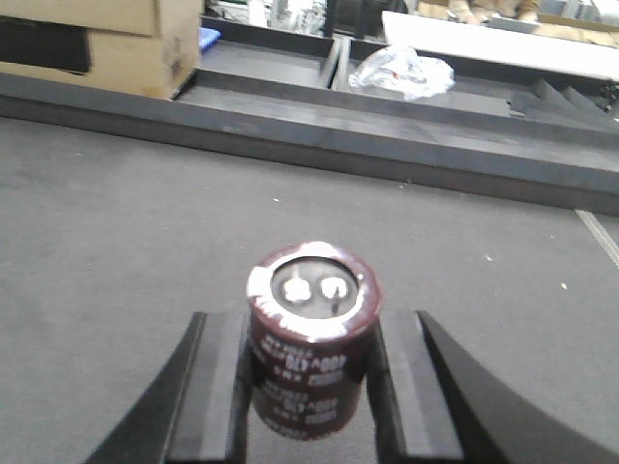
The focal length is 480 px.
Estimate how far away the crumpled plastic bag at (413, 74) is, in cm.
148.9
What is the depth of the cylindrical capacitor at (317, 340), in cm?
10.8
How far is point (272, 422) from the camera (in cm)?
13.5
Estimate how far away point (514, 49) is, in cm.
211.2
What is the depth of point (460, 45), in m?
2.09
